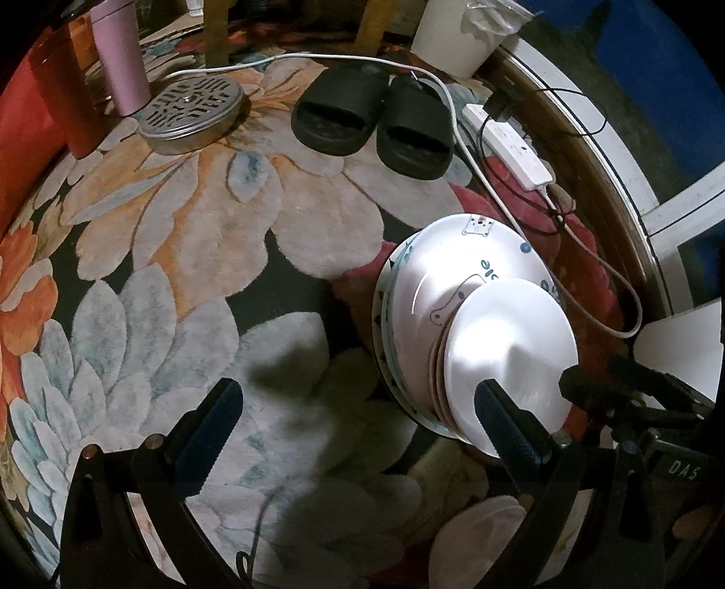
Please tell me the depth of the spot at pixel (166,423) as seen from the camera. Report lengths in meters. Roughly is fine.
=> 0.17
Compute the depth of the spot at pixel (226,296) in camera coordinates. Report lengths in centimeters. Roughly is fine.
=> 21
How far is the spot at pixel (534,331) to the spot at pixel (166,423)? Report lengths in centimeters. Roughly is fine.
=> 29
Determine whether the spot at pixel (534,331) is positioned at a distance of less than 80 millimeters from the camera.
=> Nope.
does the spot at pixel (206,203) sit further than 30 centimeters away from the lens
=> Nope.
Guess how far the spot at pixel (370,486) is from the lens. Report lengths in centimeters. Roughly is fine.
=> 20
